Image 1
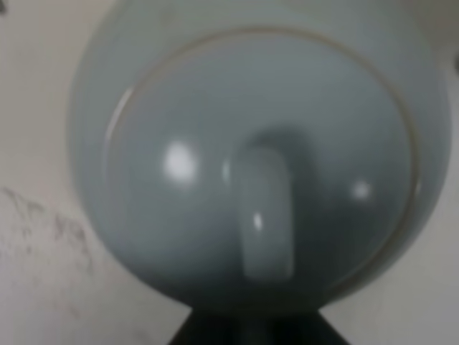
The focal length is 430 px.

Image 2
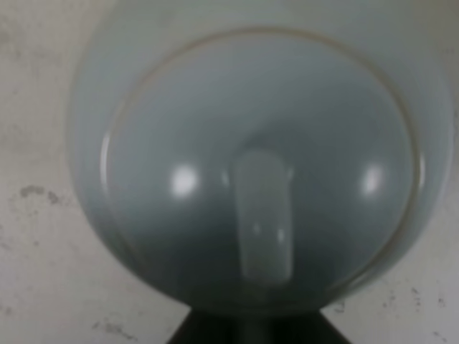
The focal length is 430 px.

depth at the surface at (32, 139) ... 14.2 cm
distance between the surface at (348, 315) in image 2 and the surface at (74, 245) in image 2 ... 10.4 cm
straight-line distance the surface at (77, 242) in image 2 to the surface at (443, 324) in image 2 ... 13.8 cm
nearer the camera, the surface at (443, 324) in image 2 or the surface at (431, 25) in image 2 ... the surface at (431, 25) in image 2
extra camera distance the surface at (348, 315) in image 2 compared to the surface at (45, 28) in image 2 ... 3.4 cm
